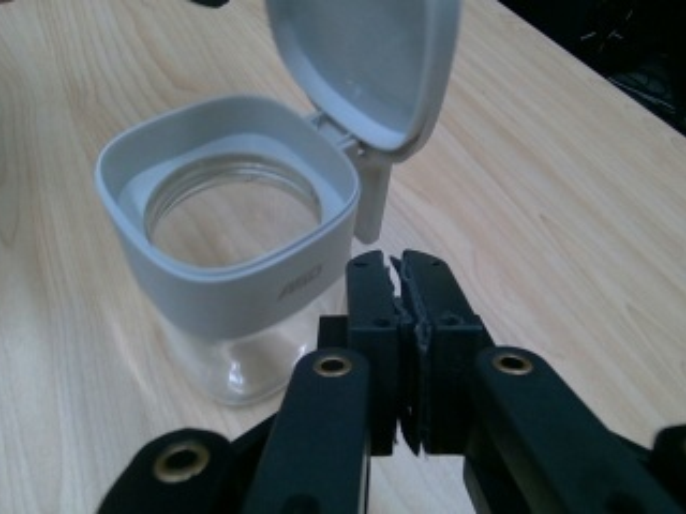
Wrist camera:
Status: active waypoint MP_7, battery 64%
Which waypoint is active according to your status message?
MP_7
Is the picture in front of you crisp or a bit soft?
A bit soft and grainy
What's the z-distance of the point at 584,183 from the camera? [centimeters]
About 32.9 cm.
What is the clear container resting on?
A light wood-grain surface
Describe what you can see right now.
A clear jar with a grey top and its hinged lid flipped open stands on a light wood-grain surface, with black gripper fingers in front of it.
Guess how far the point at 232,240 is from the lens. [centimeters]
About 26.5 cm.
